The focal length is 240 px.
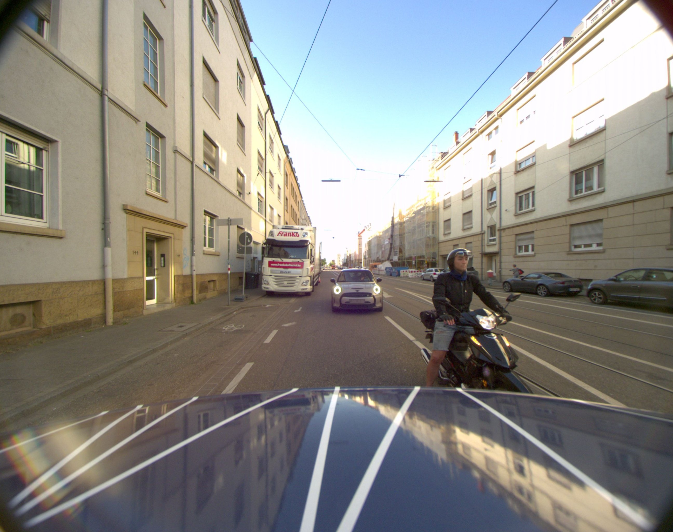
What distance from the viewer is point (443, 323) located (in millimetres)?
2136

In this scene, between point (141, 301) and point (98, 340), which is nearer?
point (98, 340)

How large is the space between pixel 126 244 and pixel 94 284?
1.29 meters

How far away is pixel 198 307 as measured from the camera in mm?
8962

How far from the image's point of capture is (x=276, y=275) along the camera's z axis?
11416mm

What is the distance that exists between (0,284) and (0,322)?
2.10 ft

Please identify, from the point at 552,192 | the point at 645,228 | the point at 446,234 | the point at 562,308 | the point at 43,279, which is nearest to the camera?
the point at 43,279

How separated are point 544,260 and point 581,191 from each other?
4635mm

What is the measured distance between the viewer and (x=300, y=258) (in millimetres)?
11546

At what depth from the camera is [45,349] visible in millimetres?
4361

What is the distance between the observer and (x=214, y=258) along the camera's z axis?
10904 mm

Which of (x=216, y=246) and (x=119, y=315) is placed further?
(x=216, y=246)

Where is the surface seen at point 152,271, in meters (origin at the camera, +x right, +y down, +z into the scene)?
(-6.07, 0.10, 7.74)

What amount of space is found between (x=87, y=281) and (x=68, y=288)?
0.40 metres

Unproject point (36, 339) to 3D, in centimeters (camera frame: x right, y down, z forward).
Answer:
(-544, 127, 426)

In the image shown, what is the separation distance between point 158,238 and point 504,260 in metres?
23.0

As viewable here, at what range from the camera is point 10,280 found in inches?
155

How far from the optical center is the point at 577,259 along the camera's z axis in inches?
550

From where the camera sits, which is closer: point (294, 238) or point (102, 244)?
point (102, 244)

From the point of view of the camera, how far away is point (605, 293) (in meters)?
9.29

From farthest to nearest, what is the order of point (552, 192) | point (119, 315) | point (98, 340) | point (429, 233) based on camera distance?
point (429, 233)
point (552, 192)
point (119, 315)
point (98, 340)

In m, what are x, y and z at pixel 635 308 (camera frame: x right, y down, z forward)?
(11.61, 1.56, 9.21)

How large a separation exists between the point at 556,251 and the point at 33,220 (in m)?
22.6
